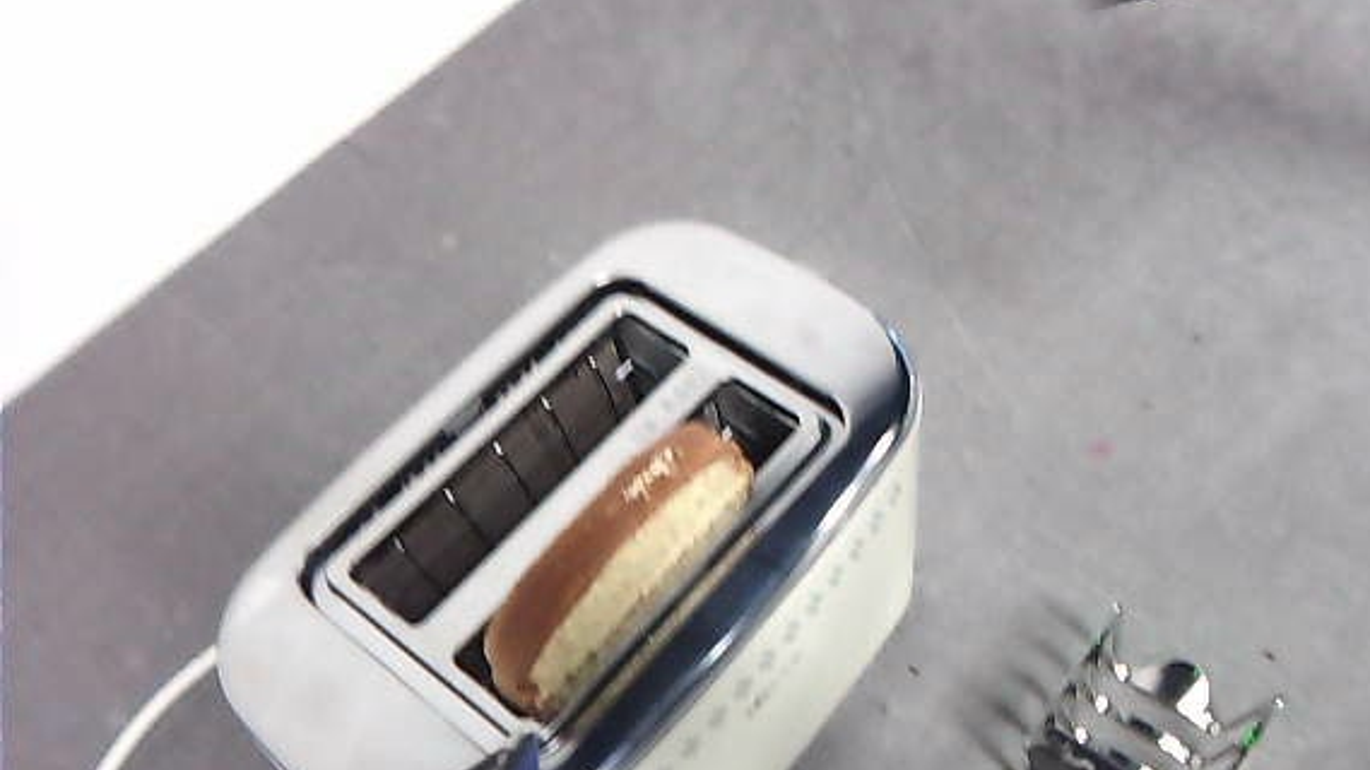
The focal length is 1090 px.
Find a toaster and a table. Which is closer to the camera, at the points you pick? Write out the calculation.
Toaster: at (721, 763), depth ≈ 40.5 cm
Table: at (1253, 333), depth ≈ 60.0 cm
Depths: 40.5 < 60.0
Closer to the camera: toaster
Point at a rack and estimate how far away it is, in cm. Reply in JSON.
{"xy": [1159, 720], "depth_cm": 50.3}
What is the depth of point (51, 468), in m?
0.630
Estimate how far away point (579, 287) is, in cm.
42.3
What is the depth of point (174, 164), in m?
0.655
